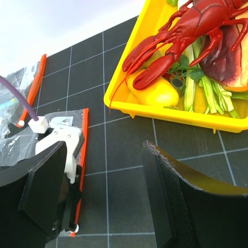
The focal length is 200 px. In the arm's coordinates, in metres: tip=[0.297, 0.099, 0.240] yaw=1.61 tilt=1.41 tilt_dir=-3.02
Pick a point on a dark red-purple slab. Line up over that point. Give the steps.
Dark red-purple slab: pixel (230, 57)
Spot straight below the gripper: (171, 196)
Gap right in the image ≈ 0.132 m
Gap up in the image ≈ 0.181 m
Image right, in the arm's axes = (cos(yaw), sin(yaw)) = (cos(1.61), sin(1.61)) = (-0.039, 0.999)
Image up, in the arm's axes = (-sin(yaw), cos(yaw)) = (-0.999, -0.039)
Move = gap right × image right + gap up × image up = 0.132 × (-0.039, 0.999) + 0.181 × (-0.999, -0.039) = (-0.186, 0.125) m
Target = tip + move = (0.297, 0.099) + (-0.186, 0.125) = (0.111, 0.224) m
Distance to move = √((-0.186)² + 0.125²) = 0.224 m
Lined up to begin with (within 0.02 m)? 0.224 ≥ 0.02, so no
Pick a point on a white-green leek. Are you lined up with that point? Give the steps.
White-green leek: pixel (189, 88)
Spot straight below the gripper: (171, 196)
Gap right in the image ≈ 0.065 m
Gap up in the image ≈ 0.177 m
Image right, in the arm's axes = (cos(yaw), sin(yaw)) = (cos(1.61), sin(1.61)) = (-0.039, 0.999)
Image up, in the arm's axes = (-sin(yaw), cos(yaw)) = (-0.999, -0.039)
Move = gap right × image right + gap up × image up = 0.065 × (-0.039, 0.999) + 0.177 × (-0.999, -0.039) = (-0.179, 0.058) m
Target = tip + move = (0.297, 0.099) + (-0.179, 0.058) = (0.118, 0.157) m
Distance to move = √((-0.179)² + 0.058²) = 0.188 m
Lined up (within 0.02 m)? 0.188 ≥ 0.02, so no
